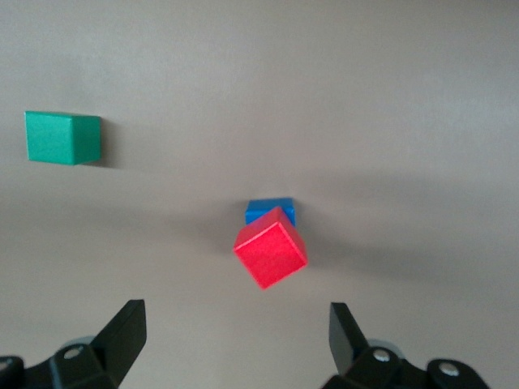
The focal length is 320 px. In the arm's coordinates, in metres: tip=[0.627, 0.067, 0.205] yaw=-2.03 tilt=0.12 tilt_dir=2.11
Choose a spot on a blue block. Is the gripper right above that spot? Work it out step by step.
Blue block: at (258, 207)
Spot straight below the gripper: (255, 239)
Offset right in the image ≈ -0.002 m
Offset up in the image ≈ 0.010 m
Image right, in the arm's axes = (cos(yaw), sin(yaw)) = (cos(-2.03), sin(-2.03)) = (-0.443, -0.896)
Image up, in the arm's axes = (-sin(yaw), cos(yaw)) = (0.896, -0.443)
Move = offset right · image right + offset up · image up = -0.002 · (-0.443, -0.896) + 0.010 · (0.896, -0.443) = (0.010, -0.003) m
New position = tip + move = (0.627, 0.067) + (0.010, -0.003) = (0.637, 0.064) m
Distance to move = √(0.010² + (-0.003)²) = 0.010 m
Lined up (within 0.02 m)? 0.010 < 0.02, so yes
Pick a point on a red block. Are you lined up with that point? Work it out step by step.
Red block: at (269, 246)
Spot straight below the gripper: (255, 239)
Offset right in the image ≈ 0.012 m
Offset up in the image ≈ -0.007 m
Image right, in the arm's axes = (cos(yaw), sin(yaw)) = (cos(-2.03), sin(-2.03)) = (-0.443, -0.896)
Image up, in the arm's axes = (-sin(yaw), cos(yaw)) = (0.896, -0.443)
Move = offset right · image right + offset up · image up = 0.012 · (-0.443, -0.896) + (-0.007) · (0.896, -0.443) = (-0.012, -0.008) m
New position = tip + move = (0.627, 0.067) + (-0.012, -0.008) = (0.615, 0.059) m
Distance to move = √((-0.012)² + (-0.008)²) = 0.014 m
Lined up (within 0.02 m)? 0.014 < 0.02, so yes
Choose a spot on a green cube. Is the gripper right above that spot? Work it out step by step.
Green cube: at (60, 138)
Spot straight below the gripper: (255, 239)
Offset right in the image ≈ -0.194 m
Offset up in the image ≈ 0.086 m
Image right, in the arm's axes = (cos(yaw), sin(yaw)) = (cos(-2.03), sin(-2.03)) = (-0.443, -0.896)
Image up, in the arm's axes = (-sin(yaw), cos(yaw)) = (0.896, -0.443)
Move = offset right · image right + offset up · image up = -0.194 · (-0.443, -0.896) + 0.086 · (0.896, -0.443) = (0.163, 0.136) m
New position = tip + move = (0.627, 0.067) + (0.163, 0.136) = (0.790, 0.203) m
Distance to move = √(0.163² + 0.136²) = 0.212 m
Lined up (within 0.02 m)? 0.212 ≥ 0.02, so no
